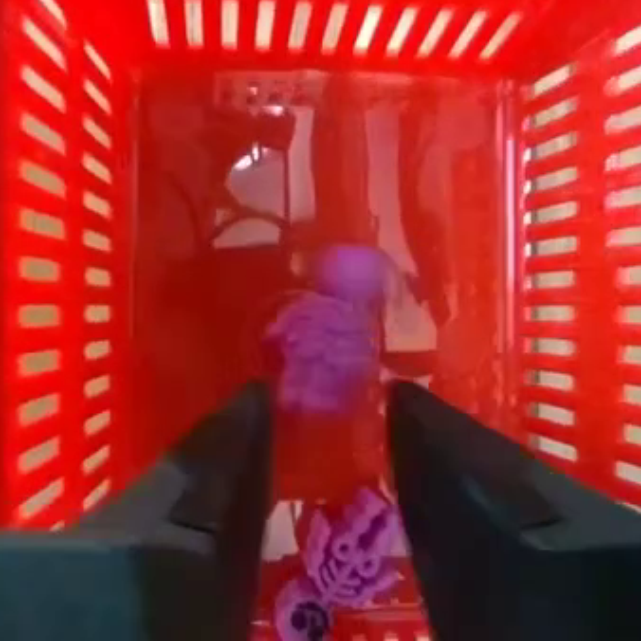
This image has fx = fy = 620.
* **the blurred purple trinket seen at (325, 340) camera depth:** 13.4 cm
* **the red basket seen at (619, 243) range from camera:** 11.2 cm
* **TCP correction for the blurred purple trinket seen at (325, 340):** Left: 0.1 cm and up: 0.2 cm
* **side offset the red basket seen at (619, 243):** Right: 5.2 cm
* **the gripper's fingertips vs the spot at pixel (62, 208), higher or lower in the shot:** Lower
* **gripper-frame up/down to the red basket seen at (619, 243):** Up: 2.7 cm
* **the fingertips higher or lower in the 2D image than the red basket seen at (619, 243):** Lower
